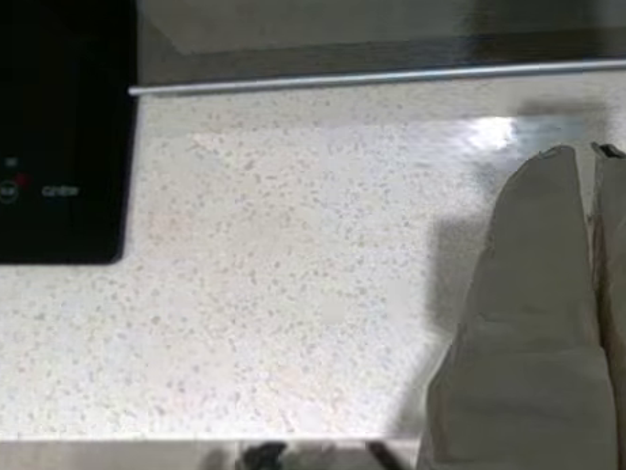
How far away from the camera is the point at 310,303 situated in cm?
50.4

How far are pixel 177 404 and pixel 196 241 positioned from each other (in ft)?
0.30

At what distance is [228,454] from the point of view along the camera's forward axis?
0.52 m

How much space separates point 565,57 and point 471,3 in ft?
0.26

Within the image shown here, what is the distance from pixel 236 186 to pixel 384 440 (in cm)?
17.1

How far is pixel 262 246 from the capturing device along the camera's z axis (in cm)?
52.0

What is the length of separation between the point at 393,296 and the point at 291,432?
0.302ft

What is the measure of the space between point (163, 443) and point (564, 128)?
0.29 metres

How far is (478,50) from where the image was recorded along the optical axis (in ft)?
1.49

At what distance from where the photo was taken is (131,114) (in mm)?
558

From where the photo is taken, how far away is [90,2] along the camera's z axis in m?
0.43

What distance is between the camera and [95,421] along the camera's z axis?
521 mm

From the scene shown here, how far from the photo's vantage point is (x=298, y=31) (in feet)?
1.46

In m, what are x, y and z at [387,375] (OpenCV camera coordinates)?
(0.042, 0.078, 0.483)

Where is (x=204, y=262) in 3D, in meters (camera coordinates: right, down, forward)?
(-0.060, 0.016, 0.527)

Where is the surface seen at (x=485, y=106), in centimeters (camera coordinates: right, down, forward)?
(10.1, -7.5, 50.4)

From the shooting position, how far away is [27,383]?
0.54m

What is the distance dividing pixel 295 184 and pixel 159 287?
97 mm
